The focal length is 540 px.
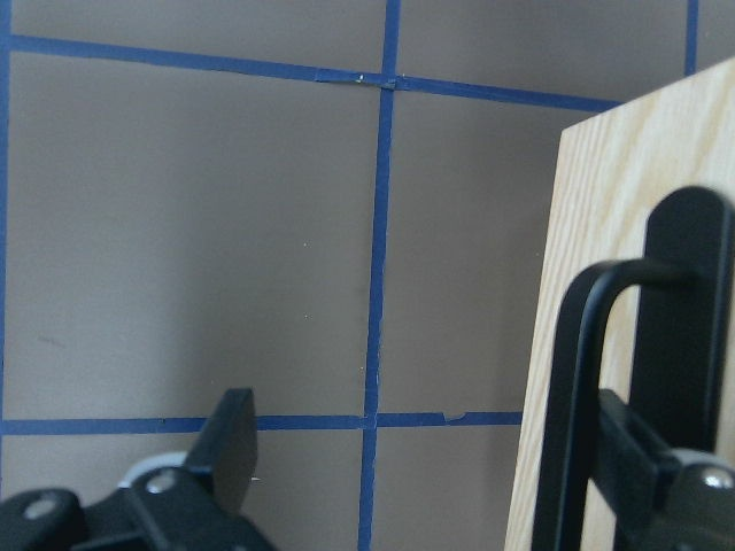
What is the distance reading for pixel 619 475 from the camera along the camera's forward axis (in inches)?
4.70

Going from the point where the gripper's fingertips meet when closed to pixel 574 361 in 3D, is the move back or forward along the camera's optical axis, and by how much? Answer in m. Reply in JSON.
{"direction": "back", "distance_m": 0.026}

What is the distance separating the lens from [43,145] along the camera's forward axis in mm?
333

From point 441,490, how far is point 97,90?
1.176 feet

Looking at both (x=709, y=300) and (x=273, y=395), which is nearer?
(x=709, y=300)

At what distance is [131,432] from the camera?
350 mm

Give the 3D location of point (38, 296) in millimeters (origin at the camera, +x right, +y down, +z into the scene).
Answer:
(-212, 14, 336)

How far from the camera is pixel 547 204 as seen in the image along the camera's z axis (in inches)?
15.69

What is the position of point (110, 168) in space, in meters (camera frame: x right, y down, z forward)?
(-0.169, -0.067, 0.341)

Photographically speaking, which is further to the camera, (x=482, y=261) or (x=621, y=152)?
(x=482, y=261)

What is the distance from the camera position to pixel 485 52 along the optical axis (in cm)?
38.5

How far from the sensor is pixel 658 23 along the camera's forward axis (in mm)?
410

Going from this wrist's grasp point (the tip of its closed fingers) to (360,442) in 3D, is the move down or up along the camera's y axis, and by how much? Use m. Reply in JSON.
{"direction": "down", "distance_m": 0.080}

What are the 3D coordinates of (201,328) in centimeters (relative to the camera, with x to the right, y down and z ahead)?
(-11.6, 3.6, 35.6)

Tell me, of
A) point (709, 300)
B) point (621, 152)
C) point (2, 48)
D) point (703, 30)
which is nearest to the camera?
point (709, 300)

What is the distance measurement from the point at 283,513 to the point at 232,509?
28.4 cm

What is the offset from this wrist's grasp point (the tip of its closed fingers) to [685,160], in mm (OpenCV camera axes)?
(87, -75, 12)

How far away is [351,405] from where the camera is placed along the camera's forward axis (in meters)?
0.38

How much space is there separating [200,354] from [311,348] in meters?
0.07

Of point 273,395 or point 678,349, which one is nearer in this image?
point 678,349

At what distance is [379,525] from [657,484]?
316 mm

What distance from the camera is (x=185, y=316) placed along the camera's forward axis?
0.35 meters

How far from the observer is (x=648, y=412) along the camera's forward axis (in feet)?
0.50

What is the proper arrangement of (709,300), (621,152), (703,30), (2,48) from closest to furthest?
(709,300)
(621,152)
(2,48)
(703,30)

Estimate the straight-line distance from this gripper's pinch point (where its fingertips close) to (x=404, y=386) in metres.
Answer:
0.23

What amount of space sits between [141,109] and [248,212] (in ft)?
0.30

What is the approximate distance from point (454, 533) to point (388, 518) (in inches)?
2.05
